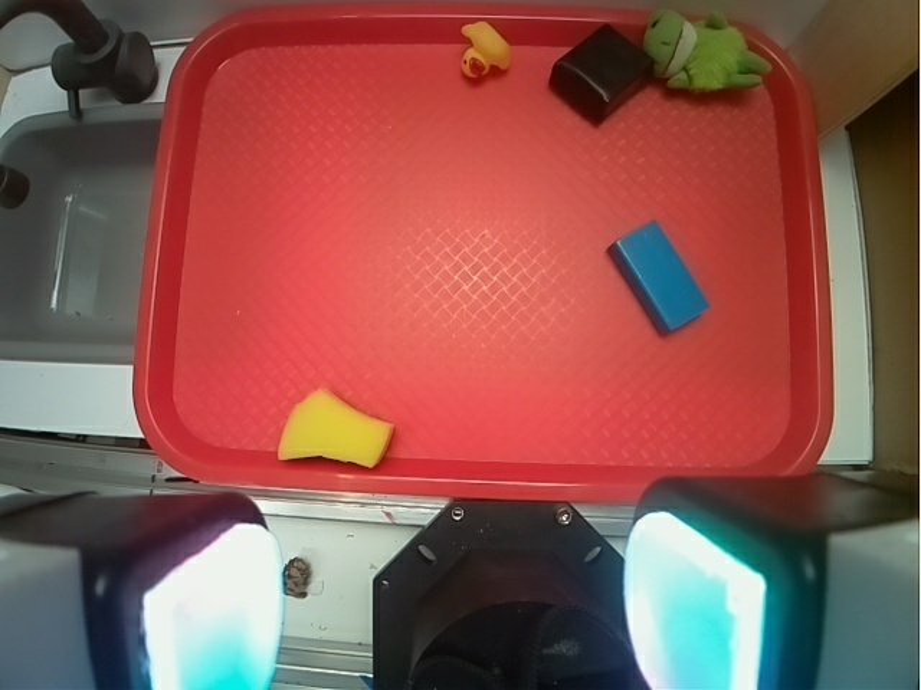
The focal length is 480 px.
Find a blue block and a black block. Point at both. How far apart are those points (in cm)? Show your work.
Blue block: at (661, 278), depth ≈ 27.3 cm
Black block: at (600, 74), depth ≈ 27.6 cm
Difference across the image ≈ 12.8 cm
Depth difference = 27.6 − 27.3 = 0.3 cm
Straight-line distance = √(difference across the image² + depth difference²) = √(12.8² + 0.3²) = 12.8 cm
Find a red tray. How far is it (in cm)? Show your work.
Location: (433, 453)
Edges: (149, 240), (826, 263)
Size in the image = √((826 − 149)² + (263 − 240)²) = 677 px
Real size ≈ 41.7 cm
Distance = focal length × real size ÷ size in the image = 480 × 41.7 ÷ 677 = 29.6 cm
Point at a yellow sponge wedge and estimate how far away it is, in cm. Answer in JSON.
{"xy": [334, 429], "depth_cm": 26.5}
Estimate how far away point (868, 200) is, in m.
0.281
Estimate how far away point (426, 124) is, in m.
0.302
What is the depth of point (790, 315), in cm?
27.9
